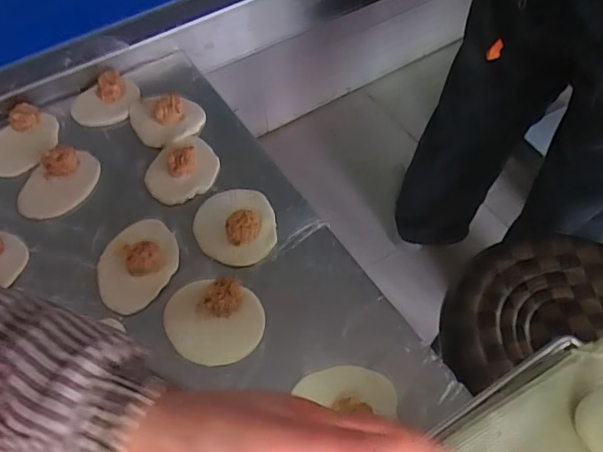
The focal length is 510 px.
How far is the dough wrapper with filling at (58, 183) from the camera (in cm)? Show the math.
Opposite edges: (86, 151), (30, 219)
Real size ≈ 11.5 cm
Apparent size = √((86 - 30)² + (219 - 151)²) = 88 px
Depth = focal length · real size / apparent size = 510 · 11.5 / 88 = 66.6 cm
